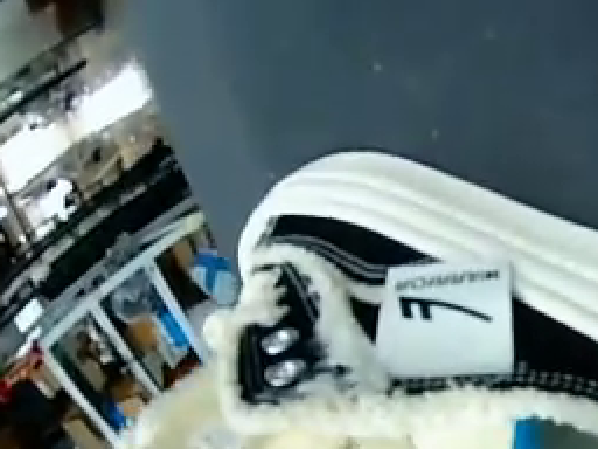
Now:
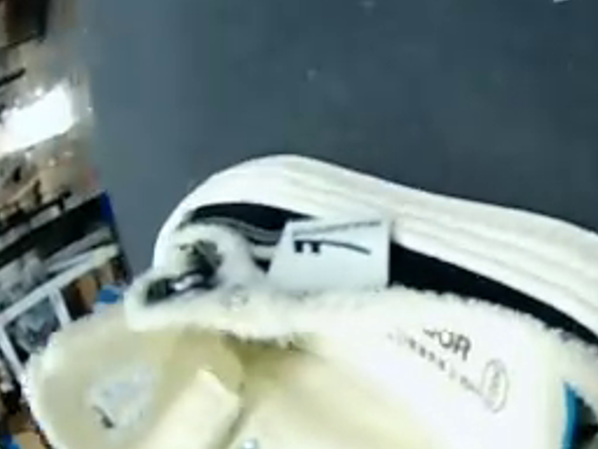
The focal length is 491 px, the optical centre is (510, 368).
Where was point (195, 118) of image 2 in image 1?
[259, 113]
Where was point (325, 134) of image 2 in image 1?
[407, 132]
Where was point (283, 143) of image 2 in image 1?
[364, 138]
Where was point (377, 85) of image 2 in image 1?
[459, 79]
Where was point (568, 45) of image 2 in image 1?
out of view
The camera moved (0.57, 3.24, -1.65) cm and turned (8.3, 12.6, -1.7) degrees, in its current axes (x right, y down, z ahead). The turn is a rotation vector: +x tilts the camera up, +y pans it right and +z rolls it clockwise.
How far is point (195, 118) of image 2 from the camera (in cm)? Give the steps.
Same point in image 1: (259, 113)
Lens distortion: too large to triangulate
Estimated depth ~ 21.0 cm
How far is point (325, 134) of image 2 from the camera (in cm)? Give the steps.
Same point in image 1: (407, 132)
Lens distortion: too large to triangulate
Estimated depth ~ 17.1 cm
